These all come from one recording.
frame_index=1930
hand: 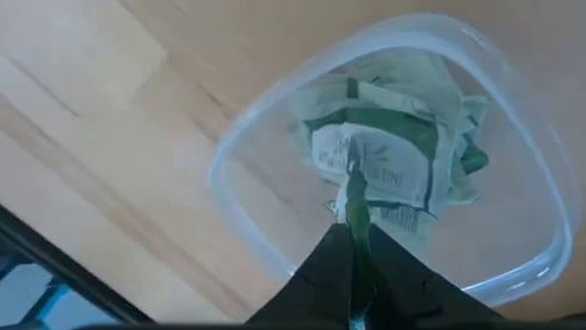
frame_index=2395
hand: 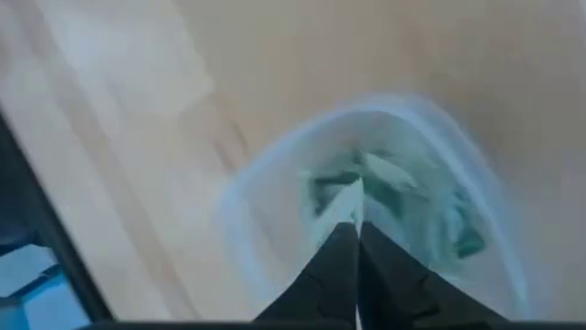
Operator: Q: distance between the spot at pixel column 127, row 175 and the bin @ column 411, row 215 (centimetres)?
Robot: 17.2
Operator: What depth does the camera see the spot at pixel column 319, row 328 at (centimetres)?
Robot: 3.4
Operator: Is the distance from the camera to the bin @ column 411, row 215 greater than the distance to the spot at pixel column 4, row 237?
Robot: no
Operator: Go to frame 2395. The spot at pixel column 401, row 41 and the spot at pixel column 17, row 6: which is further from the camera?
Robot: spot at pixel column 17, row 6
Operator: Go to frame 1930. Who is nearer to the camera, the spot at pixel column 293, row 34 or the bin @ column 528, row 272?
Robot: spot at pixel column 293, row 34
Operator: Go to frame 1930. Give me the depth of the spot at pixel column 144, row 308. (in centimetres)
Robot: 28.1
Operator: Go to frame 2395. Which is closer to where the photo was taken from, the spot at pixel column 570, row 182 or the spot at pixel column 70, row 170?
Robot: spot at pixel column 570, row 182
